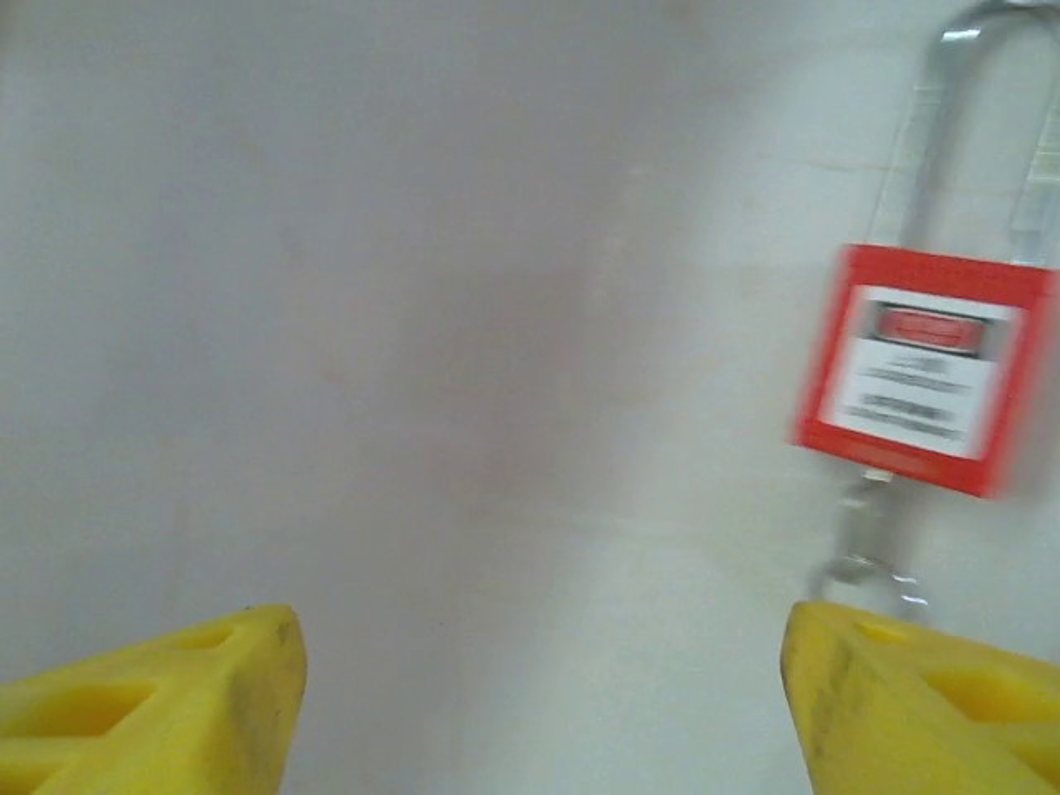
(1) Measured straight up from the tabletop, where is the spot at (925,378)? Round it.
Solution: 1 inch
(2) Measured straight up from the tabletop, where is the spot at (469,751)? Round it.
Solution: 0 inches
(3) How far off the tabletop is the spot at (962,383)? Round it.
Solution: 1 inch
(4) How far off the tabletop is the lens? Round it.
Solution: 7 inches
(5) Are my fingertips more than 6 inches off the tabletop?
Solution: no
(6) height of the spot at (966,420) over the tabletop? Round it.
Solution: 1 inch
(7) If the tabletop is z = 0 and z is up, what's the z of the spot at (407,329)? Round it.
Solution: 0 inches
